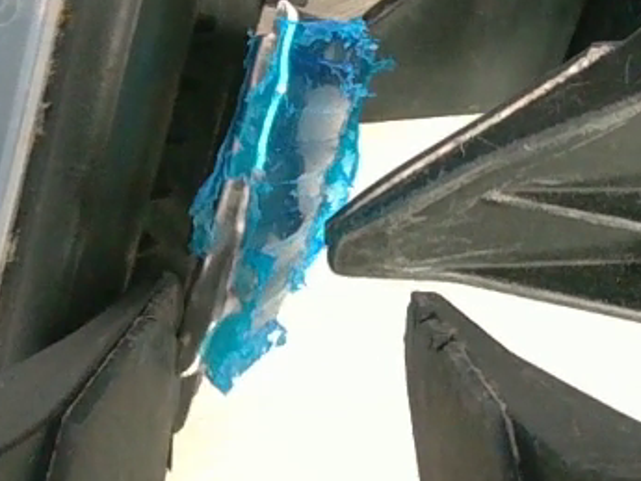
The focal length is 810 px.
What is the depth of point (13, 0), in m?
0.103
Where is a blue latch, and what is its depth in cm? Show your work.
Position in the image: (277, 194)
Endpoints: (207, 375), (335, 21)
Span in pixels = sqrt((335 - 207)^2 + (375 - 21)^2) = 376 px
Real span: about 7.6 cm
Depth = focal length * real span / span in pixels = 810 * 7.6 / 376 = 16.4 cm
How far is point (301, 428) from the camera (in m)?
0.349
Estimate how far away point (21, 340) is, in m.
0.115
